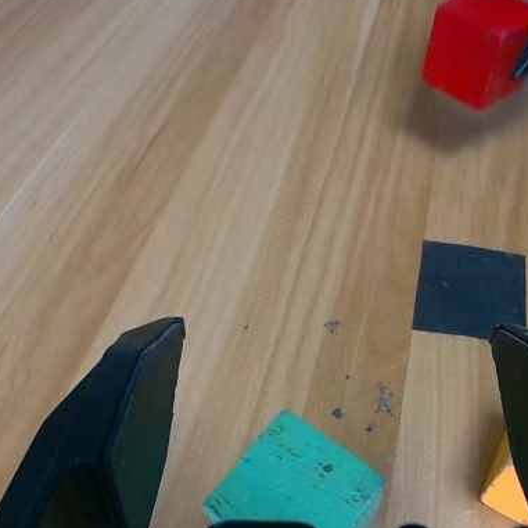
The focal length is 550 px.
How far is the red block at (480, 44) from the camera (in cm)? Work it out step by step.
True size ≈ 4.8 cm
Endpoints: (432, 32), (519, 55)
Apparent size = √((519 - 432)² + (55 - 32)²) = 90 px
Depth = focal length × true size / apparent size = 550 × 4.8 / 90 = 29.3 cm
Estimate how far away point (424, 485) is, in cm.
20.4
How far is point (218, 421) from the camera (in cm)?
22.4
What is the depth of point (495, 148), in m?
0.318
